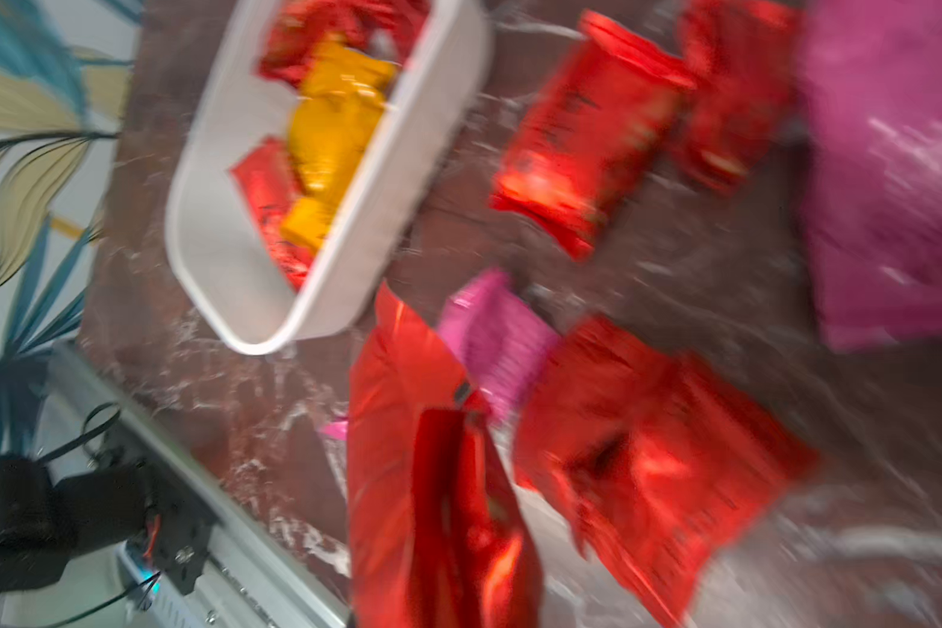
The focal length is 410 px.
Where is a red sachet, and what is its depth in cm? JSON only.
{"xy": [651, 452], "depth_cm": 16.3}
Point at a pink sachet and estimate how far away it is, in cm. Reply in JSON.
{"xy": [491, 329], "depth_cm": 19.7}
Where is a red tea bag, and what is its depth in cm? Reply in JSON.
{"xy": [595, 126], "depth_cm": 18.4}
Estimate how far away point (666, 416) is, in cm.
16.3
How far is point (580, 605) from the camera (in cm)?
19.5
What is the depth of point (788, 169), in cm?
16.7
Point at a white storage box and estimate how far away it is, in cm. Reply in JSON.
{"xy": [242, 294], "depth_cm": 28.8}
